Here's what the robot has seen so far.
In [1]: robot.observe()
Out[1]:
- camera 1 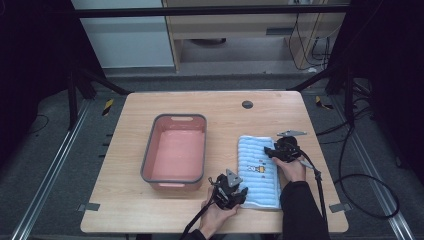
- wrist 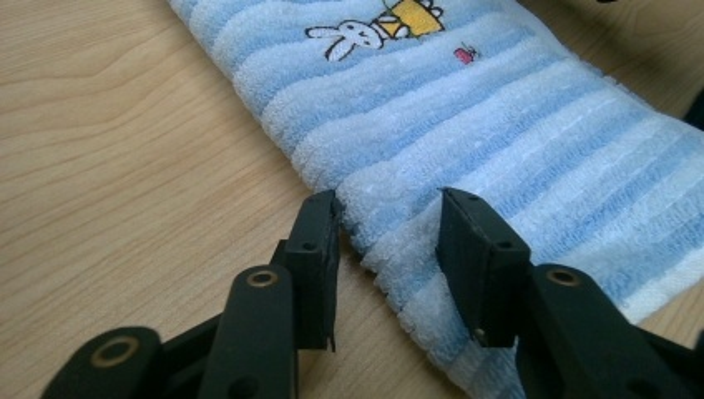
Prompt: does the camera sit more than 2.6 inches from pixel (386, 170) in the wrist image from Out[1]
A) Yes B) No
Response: A

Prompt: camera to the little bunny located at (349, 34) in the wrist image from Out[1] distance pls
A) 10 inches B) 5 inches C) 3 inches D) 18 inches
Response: B

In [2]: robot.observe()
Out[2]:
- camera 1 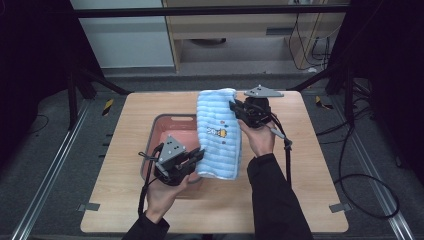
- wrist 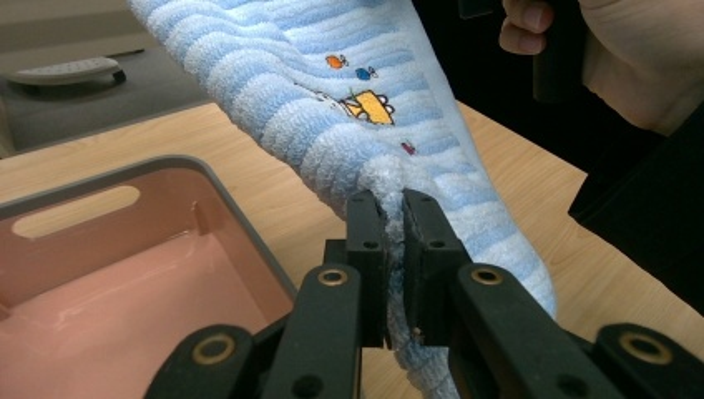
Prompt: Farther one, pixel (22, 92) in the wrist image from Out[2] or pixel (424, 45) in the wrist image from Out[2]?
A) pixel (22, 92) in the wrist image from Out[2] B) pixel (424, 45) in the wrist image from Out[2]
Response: A

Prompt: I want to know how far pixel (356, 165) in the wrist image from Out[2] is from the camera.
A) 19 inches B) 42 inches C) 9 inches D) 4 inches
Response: D

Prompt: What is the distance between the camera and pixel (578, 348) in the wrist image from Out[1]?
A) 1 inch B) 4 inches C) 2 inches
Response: C

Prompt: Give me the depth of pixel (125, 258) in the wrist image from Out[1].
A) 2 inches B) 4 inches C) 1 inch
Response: B

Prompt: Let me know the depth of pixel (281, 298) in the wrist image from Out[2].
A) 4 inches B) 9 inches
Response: B

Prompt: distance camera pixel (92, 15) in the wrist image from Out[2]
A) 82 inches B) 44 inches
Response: B

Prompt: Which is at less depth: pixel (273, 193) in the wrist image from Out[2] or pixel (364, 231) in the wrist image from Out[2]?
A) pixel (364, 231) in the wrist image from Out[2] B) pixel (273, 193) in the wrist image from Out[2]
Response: A

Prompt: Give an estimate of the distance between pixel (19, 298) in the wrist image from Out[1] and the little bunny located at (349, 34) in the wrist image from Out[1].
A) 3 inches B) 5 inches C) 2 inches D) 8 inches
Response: B

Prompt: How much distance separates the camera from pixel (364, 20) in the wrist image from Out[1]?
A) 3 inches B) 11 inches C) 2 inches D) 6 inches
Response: D

